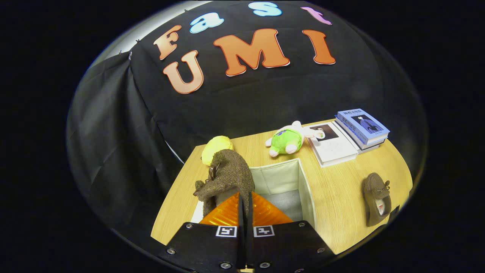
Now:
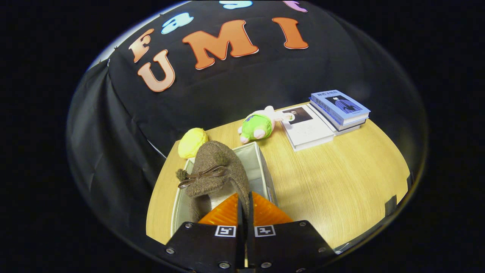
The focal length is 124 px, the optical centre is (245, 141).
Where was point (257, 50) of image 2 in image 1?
[288, 62]
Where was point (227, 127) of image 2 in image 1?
[253, 138]
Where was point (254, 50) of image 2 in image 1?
[285, 62]
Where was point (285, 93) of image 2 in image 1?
[309, 108]
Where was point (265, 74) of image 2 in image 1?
[294, 88]
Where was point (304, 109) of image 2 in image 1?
[329, 126]
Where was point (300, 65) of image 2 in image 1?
[327, 81]
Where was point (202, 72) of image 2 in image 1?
[232, 79]
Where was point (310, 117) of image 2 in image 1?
[336, 135]
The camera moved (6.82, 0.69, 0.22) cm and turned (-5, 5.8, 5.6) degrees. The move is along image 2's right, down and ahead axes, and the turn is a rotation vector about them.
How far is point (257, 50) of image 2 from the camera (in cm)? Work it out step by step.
Match in image 1: (288, 62)
Lens distortion: too large to triangulate
Depth ≈ 48.4 cm
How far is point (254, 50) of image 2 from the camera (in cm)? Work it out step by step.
Match in image 1: (285, 62)
Lens distortion: too large to triangulate
Depth ≈ 48.6 cm
